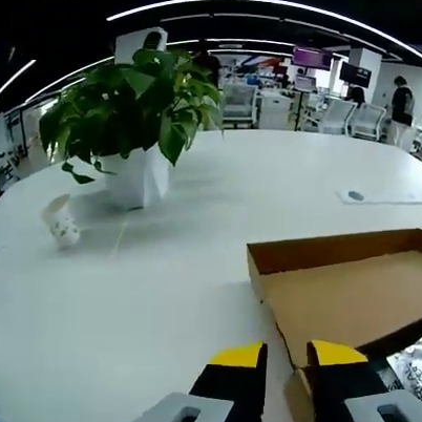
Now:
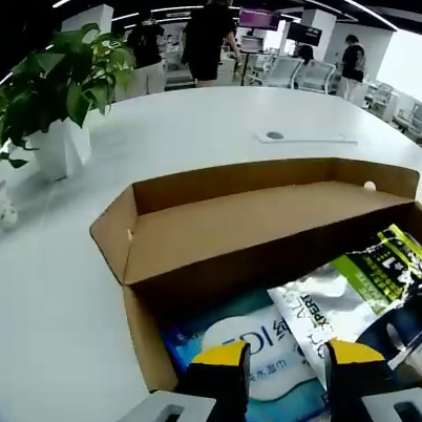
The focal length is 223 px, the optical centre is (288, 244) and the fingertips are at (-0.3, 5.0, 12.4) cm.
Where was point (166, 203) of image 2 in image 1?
[282, 266]
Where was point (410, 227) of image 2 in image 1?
out of view
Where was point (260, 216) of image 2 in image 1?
[374, 292]
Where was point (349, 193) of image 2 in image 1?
out of view
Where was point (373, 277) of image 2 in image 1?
out of view
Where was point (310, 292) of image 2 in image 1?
[415, 359]
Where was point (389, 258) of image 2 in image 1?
out of view
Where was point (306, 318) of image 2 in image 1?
[413, 379]
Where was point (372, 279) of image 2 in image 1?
out of view
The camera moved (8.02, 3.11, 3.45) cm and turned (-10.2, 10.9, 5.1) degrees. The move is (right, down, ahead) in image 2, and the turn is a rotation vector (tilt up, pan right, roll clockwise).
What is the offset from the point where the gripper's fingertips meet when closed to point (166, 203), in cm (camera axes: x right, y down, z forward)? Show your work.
In image 1: (282, 266)
Lens distortion: too large to triangulate
Depth ≈ 22.7 cm
Right of the camera ≈ -14.2 cm
Down from the camera ≈ -4.8 cm
Offset = (right, down, depth) - fingertips = (-14.2, -4.8, 22.7) - (-0.3, 5.0, 12.4) = (-13.9, -9.8, 10.3) cm
If I closed now, would that point be between the fingertips? no
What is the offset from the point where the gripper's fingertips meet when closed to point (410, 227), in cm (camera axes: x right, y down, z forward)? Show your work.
In image 1: out of view, so can't triangulate
Depth ≈ 23.7 cm
Right of the camera ≈ 14.6 cm
Down from the camera ≈ -2.0 cm
Offset = (right, down, depth) - fingertips = (14.6, -2.0, 23.7) - (-0.3, 5.0, 12.4) = (14.9, -7.0, 11.3) cm
If I closed now, would that point be between the fingertips? no
